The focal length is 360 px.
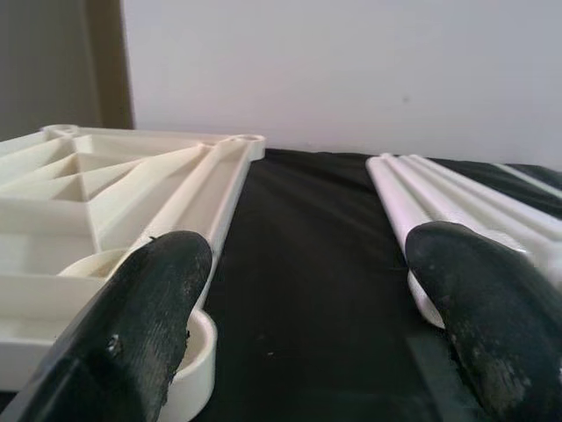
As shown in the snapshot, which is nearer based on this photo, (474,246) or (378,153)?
(474,246)

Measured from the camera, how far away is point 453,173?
528mm

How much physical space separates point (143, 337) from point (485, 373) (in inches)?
2.50

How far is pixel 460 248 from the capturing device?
0.08 m

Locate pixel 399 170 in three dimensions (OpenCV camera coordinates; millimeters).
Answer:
(180, -52, 534)

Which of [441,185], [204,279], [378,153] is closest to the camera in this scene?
[204,279]

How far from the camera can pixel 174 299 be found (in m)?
0.07

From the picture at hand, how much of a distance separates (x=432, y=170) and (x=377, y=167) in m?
0.09

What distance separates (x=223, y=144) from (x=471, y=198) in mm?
334

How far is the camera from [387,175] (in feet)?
1.69

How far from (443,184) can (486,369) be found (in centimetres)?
45.1

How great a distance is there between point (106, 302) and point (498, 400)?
2.87 inches

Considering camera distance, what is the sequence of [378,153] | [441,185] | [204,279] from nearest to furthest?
[204,279] → [441,185] → [378,153]

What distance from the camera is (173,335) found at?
0.242ft

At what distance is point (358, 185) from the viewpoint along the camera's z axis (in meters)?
0.54

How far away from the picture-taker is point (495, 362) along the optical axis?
0.07 m

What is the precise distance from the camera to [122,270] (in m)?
0.07

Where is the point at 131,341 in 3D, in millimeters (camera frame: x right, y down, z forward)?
(-26, 23, 61)

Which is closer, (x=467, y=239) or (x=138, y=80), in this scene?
(x=467, y=239)

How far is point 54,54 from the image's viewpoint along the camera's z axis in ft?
2.74

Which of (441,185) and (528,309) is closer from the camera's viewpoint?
(528,309)

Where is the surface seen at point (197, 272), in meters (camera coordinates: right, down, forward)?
(-0.021, 0.017, 0.088)
